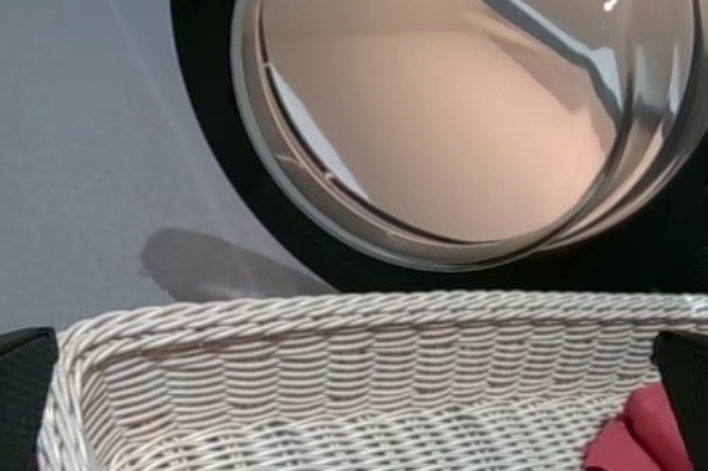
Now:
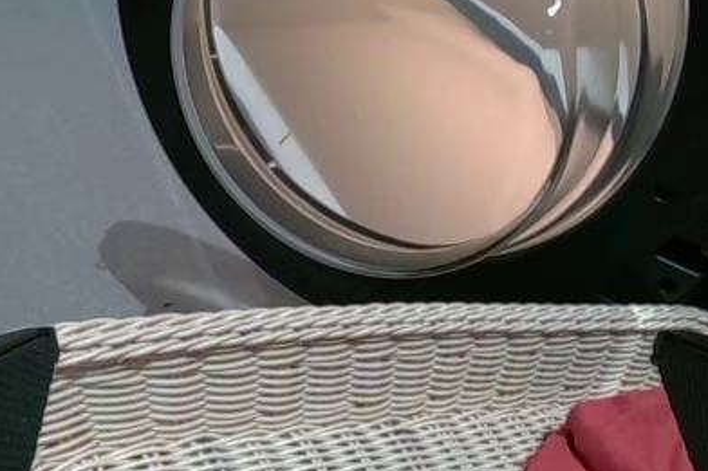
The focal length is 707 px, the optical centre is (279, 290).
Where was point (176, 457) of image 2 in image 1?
[249, 439]
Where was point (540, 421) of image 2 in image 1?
[597, 409]
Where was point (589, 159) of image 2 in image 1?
[640, 155]
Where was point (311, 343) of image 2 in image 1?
[379, 329]
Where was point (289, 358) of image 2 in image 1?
[358, 343]
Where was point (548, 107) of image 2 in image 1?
[600, 105]
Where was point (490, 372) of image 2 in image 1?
[548, 360]
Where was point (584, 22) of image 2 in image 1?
[638, 20]
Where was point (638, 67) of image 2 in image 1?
[691, 64]
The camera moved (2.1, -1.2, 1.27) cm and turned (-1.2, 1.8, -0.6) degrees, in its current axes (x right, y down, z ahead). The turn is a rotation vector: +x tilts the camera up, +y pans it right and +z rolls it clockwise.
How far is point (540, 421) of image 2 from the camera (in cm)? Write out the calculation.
In image 1: (597, 409)
Lens distortion: small
Corrected for the turn = (597, 409) rotated by (1.2, -1.8, 0.6) degrees = (569, 395)
Disparity in x = 569 - 540 = 29 px
Pixels from centre = 569 - 279 = 290 px
Depth = (focal length * move right - pixels from centre * move ahead) / disparity = (707 * 2.1 - 290 * 1.27) / 29 = (1484.7 - 368.3) / 29 = 1116.4 / 29 = 38.5 cm
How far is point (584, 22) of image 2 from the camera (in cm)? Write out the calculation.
In image 1: (638, 20)
Lens distortion: small
Corrected for the turn = (638, 20) rotated by (1.2, -1.8, 0.6) degrees = (616, 11)
Disparity in x = 616 - 584 = 32 px
Pixels from centre = 616 - 279 = 337 px
Depth = (focal length * move right - pixels from centre * move ahead) / disparity = (707 * 2.1 - 337 * 1.27) / 32 = (1484.7 - 427.99) / 32 = 1056.71 / 32 = 33.0 cm
